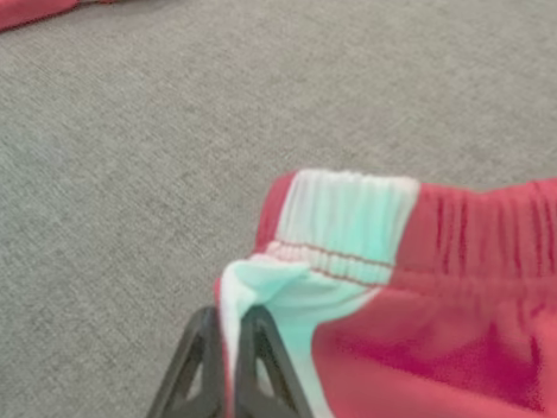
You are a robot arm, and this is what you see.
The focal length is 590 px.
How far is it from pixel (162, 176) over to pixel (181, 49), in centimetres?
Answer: About 7.2 cm
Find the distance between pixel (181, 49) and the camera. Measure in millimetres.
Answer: About 224 mm
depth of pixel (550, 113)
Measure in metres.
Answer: About 0.187 m
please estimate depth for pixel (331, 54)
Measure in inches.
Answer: About 8.5 in
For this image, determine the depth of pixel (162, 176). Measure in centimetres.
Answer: About 17.2 cm
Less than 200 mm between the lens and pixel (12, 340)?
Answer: Yes
